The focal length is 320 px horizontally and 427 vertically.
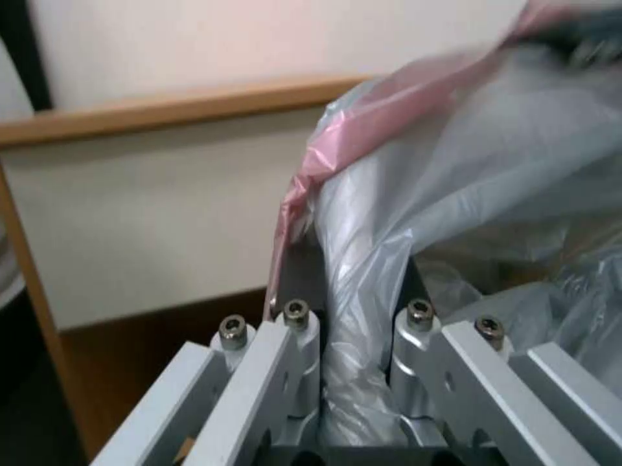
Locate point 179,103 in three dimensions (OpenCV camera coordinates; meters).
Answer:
(-0.114, -0.083, 0.277)

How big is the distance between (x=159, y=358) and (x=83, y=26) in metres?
0.454

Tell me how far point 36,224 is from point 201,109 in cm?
18.1

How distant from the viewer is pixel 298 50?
60.1 cm

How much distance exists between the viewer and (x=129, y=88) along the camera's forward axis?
0.573 m

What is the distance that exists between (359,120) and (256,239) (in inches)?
9.38

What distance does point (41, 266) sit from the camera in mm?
312

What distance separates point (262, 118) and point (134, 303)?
0.656ft

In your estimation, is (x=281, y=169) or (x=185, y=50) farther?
(x=185, y=50)

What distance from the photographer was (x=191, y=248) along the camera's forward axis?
330mm

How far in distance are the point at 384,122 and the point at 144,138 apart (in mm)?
254

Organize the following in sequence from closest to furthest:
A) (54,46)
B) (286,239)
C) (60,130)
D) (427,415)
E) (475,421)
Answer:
(475,421)
(427,415)
(286,239)
(60,130)
(54,46)

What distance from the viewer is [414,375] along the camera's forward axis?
9.4 centimetres

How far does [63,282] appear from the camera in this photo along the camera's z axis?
319 millimetres

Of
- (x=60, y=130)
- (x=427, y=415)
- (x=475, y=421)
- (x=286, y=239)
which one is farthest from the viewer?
(x=60, y=130)

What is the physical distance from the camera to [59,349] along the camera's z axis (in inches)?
13.30

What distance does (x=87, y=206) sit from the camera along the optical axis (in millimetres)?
303

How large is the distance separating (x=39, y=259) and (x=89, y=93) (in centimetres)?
35.2

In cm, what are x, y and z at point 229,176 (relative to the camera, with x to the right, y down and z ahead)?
(-8.1, -4.1, 31.6)

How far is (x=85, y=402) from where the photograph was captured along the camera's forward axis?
0.369 m

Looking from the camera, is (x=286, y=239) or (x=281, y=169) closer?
(x=286, y=239)

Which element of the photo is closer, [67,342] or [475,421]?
[475,421]

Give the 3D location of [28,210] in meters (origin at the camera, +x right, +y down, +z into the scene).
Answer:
(-0.263, -0.015, 0.296)
